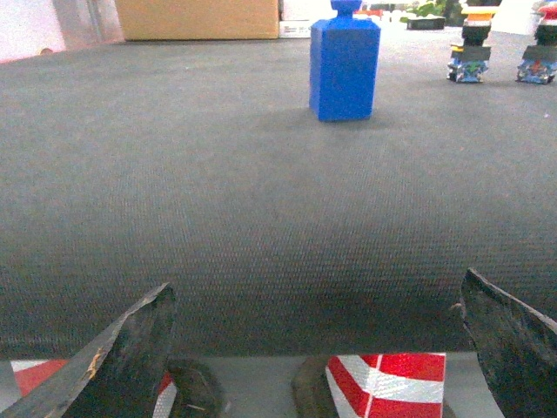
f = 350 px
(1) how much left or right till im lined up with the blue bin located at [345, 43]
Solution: 36 mm to the right
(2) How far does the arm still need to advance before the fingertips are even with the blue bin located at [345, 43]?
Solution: 216 mm
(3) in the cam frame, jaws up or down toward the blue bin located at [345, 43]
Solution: up
